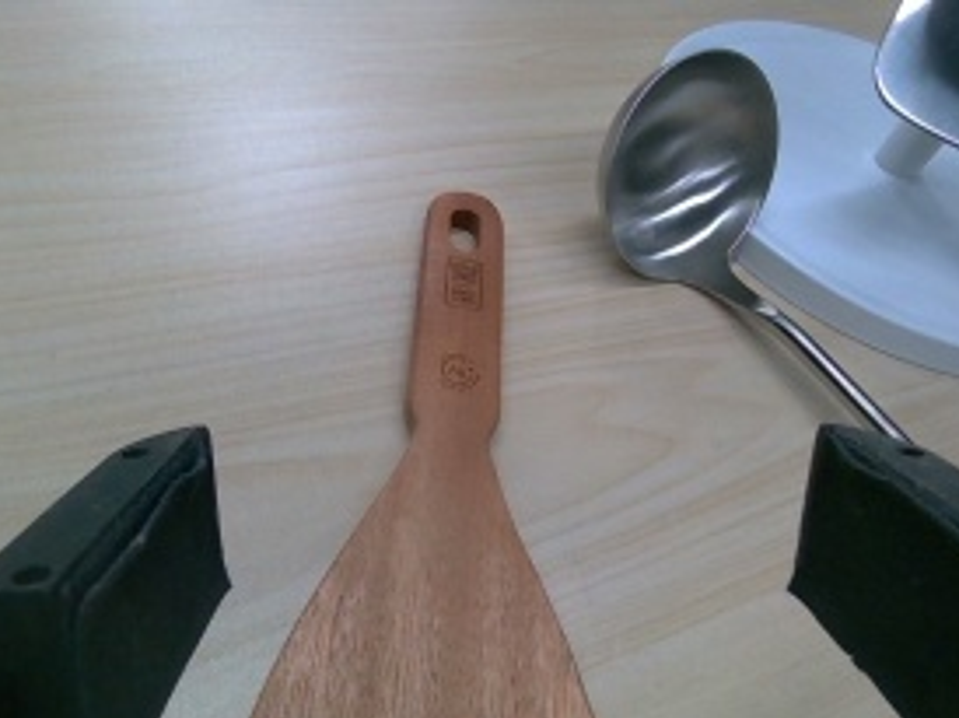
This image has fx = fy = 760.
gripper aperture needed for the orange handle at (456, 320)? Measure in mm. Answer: I'd estimate 24 mm.
